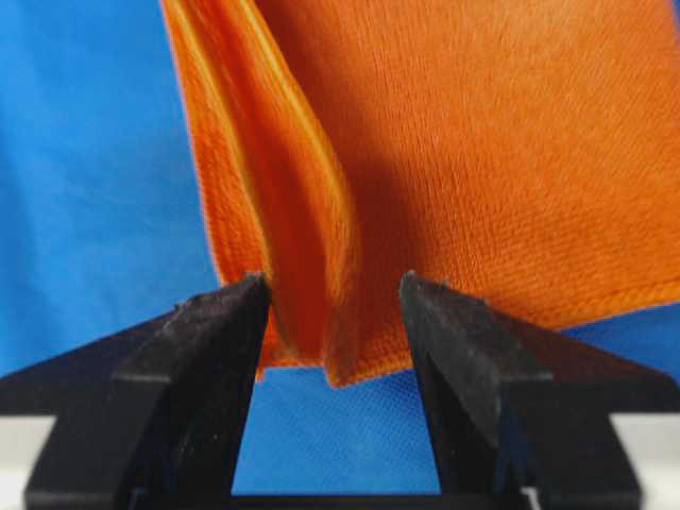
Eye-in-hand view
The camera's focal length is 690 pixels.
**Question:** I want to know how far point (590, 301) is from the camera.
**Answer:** Point (590, 301) sits about 6.9 inches away.

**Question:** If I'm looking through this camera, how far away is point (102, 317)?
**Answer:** Approximately 8.2 inches.

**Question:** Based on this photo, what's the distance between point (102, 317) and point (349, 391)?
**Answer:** Roughly 3.0 inches.

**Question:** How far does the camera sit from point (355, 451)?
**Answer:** 7.8 inches from the camera.

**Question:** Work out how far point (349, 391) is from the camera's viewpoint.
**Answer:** 7.9 inches from the camera.

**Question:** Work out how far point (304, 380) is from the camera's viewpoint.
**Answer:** It's 8.0 inches away.

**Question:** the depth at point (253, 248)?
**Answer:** Around 7.7 inches.

